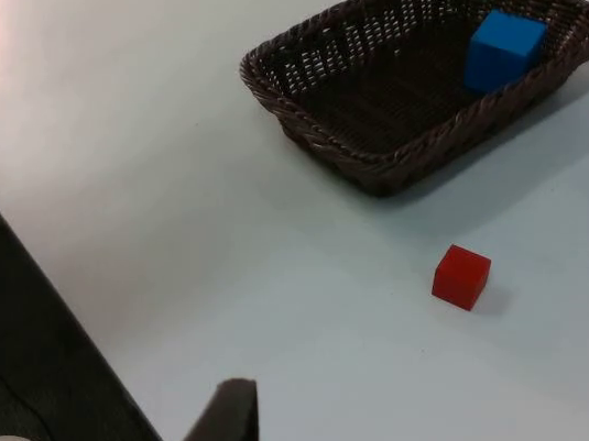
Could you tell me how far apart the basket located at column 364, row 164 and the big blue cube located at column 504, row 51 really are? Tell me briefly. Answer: That's roughly 18.3 cm.
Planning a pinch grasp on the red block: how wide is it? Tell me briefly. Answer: Roughly 3.4 cm.
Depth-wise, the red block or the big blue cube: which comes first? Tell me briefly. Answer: the red block
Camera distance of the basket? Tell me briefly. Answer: Somewhere near 48.2 cm.
